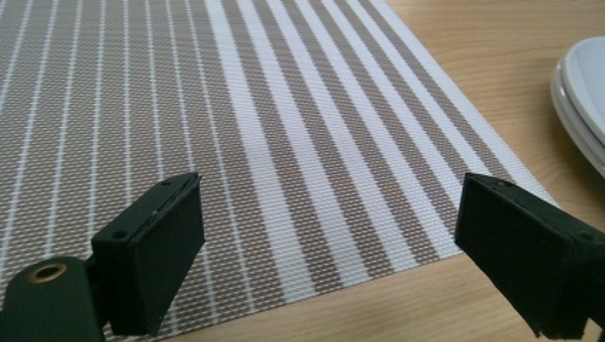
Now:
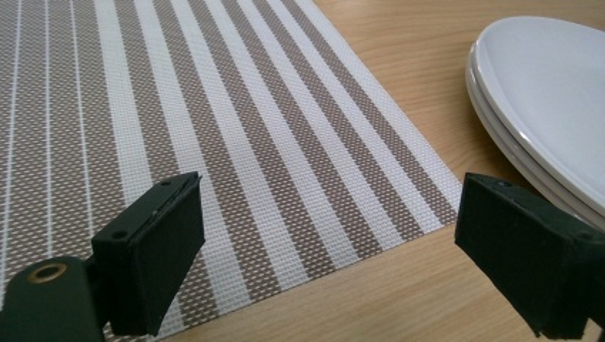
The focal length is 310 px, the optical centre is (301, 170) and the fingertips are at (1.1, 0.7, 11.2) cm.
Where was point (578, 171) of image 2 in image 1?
out of view
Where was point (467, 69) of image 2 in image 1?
[552, 83]
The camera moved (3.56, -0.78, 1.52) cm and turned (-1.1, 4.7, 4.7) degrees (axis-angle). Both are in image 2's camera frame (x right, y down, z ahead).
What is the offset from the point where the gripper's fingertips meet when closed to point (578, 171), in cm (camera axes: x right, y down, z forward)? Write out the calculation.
In image 1: out of view, so can't triangulate
Depth by eye ≈ 16.1 cm
Right of the camera ≈ 14.6 cm
Down from the camera ≈ 0.1 cm
Offset = (right, down, depth) − fingertips = (14.6, 0.1, 16.1) − (1.1, 0.7, 11.2) = (13.5, -0.6, 4.9) cm
Between the fingers? no
